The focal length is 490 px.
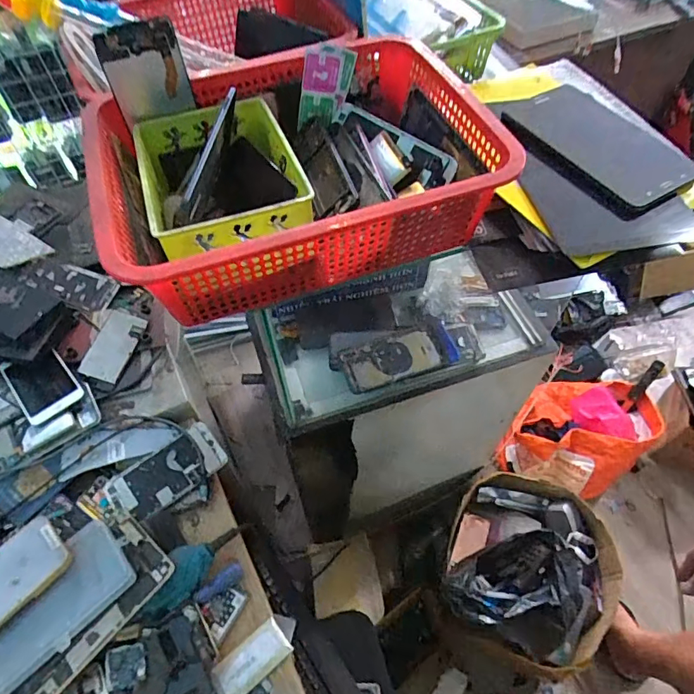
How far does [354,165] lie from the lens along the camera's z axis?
46.8cm

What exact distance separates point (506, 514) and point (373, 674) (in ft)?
1.553

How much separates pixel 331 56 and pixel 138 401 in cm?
51.8

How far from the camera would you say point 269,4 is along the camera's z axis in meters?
0.637

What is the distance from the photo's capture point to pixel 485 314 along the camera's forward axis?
0.790m

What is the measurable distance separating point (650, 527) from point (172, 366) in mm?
1302

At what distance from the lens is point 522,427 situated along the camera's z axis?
1.267 m

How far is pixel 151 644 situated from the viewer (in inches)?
20.81

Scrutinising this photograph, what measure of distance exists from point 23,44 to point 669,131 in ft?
6.141

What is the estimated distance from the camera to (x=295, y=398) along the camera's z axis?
72.1 cm

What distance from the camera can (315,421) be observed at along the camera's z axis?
2.278 feet

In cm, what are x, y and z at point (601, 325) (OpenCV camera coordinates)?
(80.8, -6.7, 155.0)

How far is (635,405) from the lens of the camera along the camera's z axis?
129.6cm

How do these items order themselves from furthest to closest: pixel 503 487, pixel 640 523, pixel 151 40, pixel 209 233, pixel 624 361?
pixel 624 361 → pixel 640 523 → pixel 503 487 → pixel 151 40 → pixel 209 233

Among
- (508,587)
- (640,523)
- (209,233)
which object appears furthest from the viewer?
(640,523)

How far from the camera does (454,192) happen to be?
1.210 feet

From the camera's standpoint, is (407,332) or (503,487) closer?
(407,332)

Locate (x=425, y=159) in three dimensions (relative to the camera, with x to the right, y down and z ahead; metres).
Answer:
(0.075, -0.178, 0.462)

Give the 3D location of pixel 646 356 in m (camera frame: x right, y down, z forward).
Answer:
(0.950, 0.031, 1.545)

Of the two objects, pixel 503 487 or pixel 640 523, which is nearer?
pixel 503 487

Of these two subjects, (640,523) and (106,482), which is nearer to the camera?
(106,482)

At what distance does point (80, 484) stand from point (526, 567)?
860 mm

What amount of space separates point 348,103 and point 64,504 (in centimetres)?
59.6
